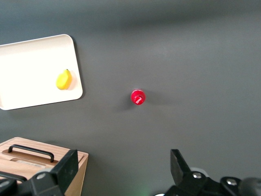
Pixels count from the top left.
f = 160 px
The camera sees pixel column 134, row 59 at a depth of 63.9 centimetres.
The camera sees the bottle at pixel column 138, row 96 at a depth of 53.1 centimetres.
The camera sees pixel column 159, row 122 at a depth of 67.2 centimetres.
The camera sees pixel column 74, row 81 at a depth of 65.4 centimetres.
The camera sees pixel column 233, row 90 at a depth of 65.0 centimetres.
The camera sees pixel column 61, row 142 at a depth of 69.1 centimetres.
